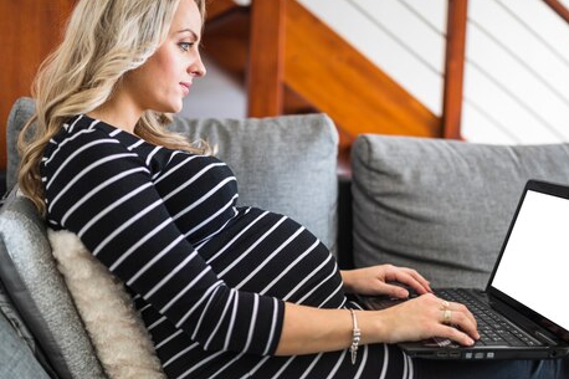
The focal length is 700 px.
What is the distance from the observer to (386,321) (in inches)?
40.2

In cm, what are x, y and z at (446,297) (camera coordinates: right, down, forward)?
(32, 21, 136)

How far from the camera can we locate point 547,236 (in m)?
1.27

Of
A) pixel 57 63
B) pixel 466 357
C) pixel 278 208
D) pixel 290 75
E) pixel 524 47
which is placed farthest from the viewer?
pixel 524 47

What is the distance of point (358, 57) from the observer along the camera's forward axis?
3.13m

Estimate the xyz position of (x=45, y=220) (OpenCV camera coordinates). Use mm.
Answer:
(-358, 47, 1064)

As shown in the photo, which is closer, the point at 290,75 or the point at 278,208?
the point at 278,208

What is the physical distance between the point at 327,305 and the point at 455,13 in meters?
1.97

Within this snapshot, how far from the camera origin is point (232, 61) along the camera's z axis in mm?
3030

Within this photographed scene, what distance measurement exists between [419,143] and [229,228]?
27.5 inches

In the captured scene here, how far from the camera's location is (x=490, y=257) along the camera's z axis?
159 cm

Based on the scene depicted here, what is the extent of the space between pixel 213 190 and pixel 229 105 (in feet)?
7.42

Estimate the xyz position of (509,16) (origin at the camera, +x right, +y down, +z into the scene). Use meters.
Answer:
(1.37, -1.05, 4.25)

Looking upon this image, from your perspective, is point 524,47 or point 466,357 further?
point 524,47

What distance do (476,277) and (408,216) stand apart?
0.68ft

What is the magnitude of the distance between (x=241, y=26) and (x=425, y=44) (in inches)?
69.5

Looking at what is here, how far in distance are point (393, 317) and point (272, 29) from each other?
1.65 m

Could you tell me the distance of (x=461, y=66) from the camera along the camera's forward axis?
9.31 ft

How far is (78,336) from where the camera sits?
39.7 inches

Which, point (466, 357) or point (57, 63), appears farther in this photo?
point (57, 63)

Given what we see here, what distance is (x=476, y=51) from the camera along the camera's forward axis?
168 inches

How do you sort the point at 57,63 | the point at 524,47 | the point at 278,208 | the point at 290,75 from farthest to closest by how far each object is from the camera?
the point at 524,47 → the point at 290,75 → the point at 278,208 → the point at 57,63

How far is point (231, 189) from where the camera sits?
1164 mm
